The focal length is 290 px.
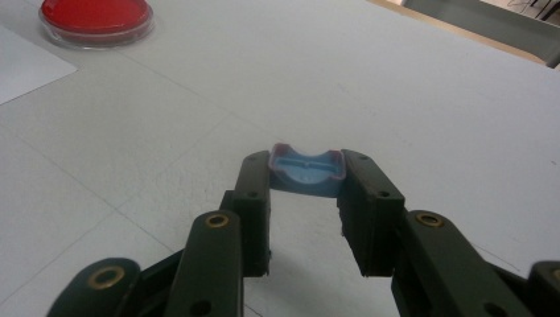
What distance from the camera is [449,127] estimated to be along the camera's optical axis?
8.83 inches

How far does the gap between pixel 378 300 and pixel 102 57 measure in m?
0.238

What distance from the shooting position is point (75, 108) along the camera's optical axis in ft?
0.571

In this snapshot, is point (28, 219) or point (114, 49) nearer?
point (28, 219)

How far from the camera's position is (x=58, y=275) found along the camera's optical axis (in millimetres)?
115

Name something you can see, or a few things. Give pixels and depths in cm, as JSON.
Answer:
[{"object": "blue cap", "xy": [307, 171], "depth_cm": 8.3}]

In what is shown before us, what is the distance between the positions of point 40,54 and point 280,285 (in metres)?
0.226

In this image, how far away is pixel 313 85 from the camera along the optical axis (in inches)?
9.06

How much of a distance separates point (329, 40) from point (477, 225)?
0.207 meters

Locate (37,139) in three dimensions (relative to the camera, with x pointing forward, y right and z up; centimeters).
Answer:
(15.5, -13.2, 1.0)

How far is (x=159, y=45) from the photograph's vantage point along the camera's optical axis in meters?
0.232

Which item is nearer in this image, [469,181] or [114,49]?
[469,181]

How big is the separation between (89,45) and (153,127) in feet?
0.334

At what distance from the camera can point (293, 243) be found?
5.50 inches

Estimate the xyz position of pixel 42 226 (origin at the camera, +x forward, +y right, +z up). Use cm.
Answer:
(12.6, -10.5, -3.0)

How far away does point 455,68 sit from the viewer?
11.56 inches

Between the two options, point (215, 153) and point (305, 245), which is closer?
point (305, 245)

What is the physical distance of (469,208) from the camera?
173 mm
